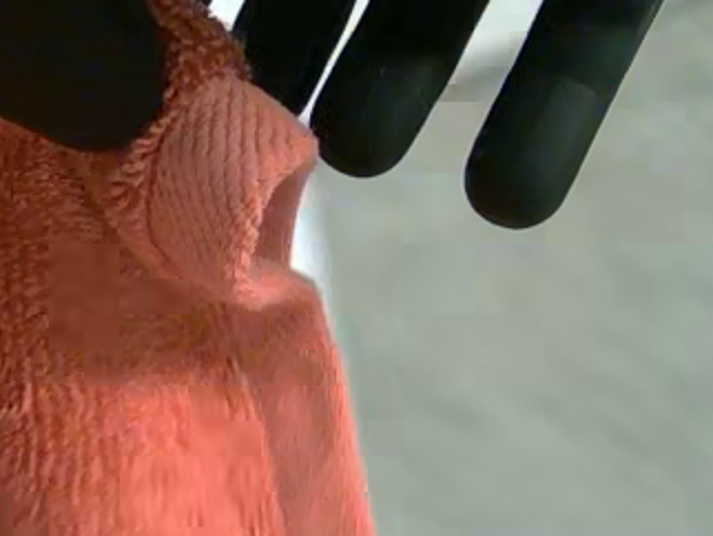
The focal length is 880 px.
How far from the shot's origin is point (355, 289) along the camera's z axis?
2.511 ft

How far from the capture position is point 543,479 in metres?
0.651

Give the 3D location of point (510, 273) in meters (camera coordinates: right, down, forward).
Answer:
(0.123, 0.003, 0.730)

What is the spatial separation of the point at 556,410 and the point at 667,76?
0.312 metres

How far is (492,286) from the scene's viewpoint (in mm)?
730

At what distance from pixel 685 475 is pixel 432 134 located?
35.6cm

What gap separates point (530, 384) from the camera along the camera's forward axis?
0.684 m

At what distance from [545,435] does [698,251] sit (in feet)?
0.604

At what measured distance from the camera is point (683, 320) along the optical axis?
675 mm

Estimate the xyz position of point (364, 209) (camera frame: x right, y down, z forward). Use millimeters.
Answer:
(5, -54, 800)

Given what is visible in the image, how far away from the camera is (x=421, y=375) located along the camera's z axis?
712mm

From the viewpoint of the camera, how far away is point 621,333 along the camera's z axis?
26.92 inches

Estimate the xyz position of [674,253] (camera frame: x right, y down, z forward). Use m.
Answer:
(0.241, -0.012, 0.700)

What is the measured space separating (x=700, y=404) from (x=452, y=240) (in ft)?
0.744

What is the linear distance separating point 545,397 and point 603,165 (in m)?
0.207

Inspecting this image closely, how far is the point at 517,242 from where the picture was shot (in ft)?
2.431

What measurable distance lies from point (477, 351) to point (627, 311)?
0.380ft

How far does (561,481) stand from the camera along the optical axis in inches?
25.49
